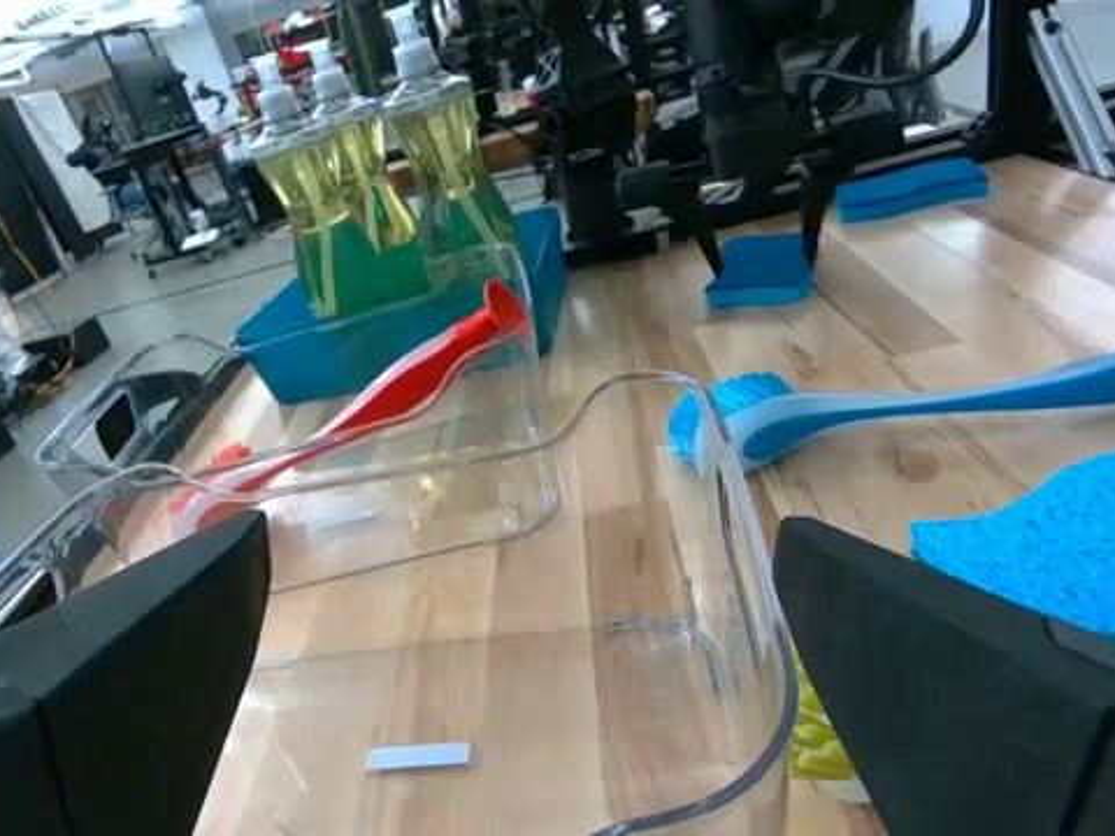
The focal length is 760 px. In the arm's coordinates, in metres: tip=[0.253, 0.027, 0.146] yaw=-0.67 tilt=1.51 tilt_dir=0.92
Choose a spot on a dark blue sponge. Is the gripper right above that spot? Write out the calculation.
Dark blue sponge: at (1092, 553)
Spot straight below the gripper: below the image
Offset right in the image ≈ 0.170 m
Offset up in the image ≈ 0.123 m
Image right, in the arm's axes = (cos(yaw), sin(yaw)) = (cos(-0.67), sin(-0.67)) = (0.784, -0.621)
Image up, in the arm's axes = (-sin(yaw), cos(yaw)) = (0.621, 0.784)
Move = offset right · image right + offset up · image up = 0.170 · (0.784, -0.621) + 0.123 · (0.621, 0.784) = (0.210, -0.009) m
Target = tip + move = (0.253, 0.027) + (0.210, -0.009) = (0.463, 0.018) m
Length of the move = √(0.210² + (-0.009)²) = 0.210 m
Lined up (within 0.02 m)? 0.210 ≥ 0.02, so no
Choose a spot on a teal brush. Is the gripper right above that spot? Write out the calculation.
Teal brush: at (777, 416)
Spot straight below the gripper: below the image
Offset right in the image ≈ 0.109 m
Offset up in the image ≈ 0.244 m
Image right, in the arm's axes = (cos(yaw), sin(yaw)) = (cos(-0.67), sin(-0.67)) = (0.784, -0.621)
Image up, in the arm's axes = (-sin(yaw), cos(yaw)) = (0.621, 0.784)
Move = offset right · image right + offset up · image up = 0.109 · (0.784, -0.621) + 0.244 · (0.621, 0.784) = (0.237, 0.124) m
Target = tip + move = (0.253, 0.027) + (0.237, 0.124) = (0.490, 0.151) m
Length of the move = √(0.237² + 0.124²) = 0.267 m
Lined up (within 0.02 m)? 0.267 ≥ 0.02, so no
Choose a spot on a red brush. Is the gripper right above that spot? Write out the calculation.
Red brush: at (405, 391)
Spot straight below the gripper: below the image
Offset right in the image ≈ -0.061 m
Offset up in the image ≈ 0.243 m
Image right, in the arm's axes = (cos(yaw), sin(yaw)) = (cos(-0.67), sin(-0.67)) = (0.784, -0.621)
Image up, in the arm's axes = (-sin(yaw), cos(yaw)) = (0.621, 0.784)
Move = offset right · image right + offset up · image up = -0.061 · (0.784, -0.621) + 0.243 · (0.621, 0.784) = (0.103, 0.228) m
Target = tip + move = (0.253, 0.027) + (0.103, 0.228) = (0.356, 0.255) m
Length of the move = √(0.103² + 0.228²) = 0.250 m
Lined up (within 0.02 m)? 0.250 ≥ 0.02, so no
